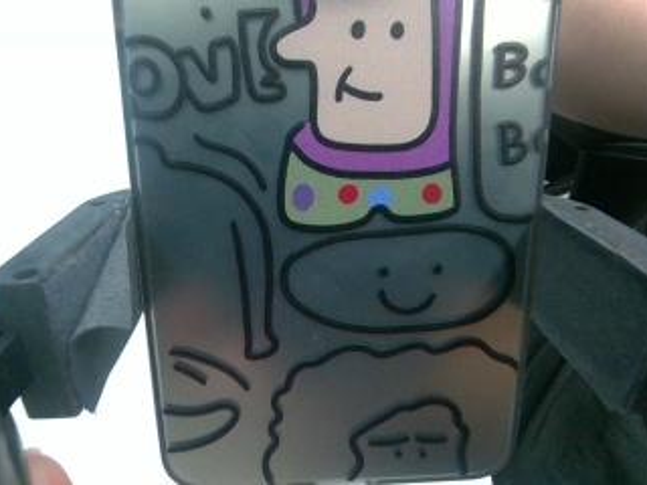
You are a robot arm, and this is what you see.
Question: Find the case and give the pixel.
Answer: <328, 203>

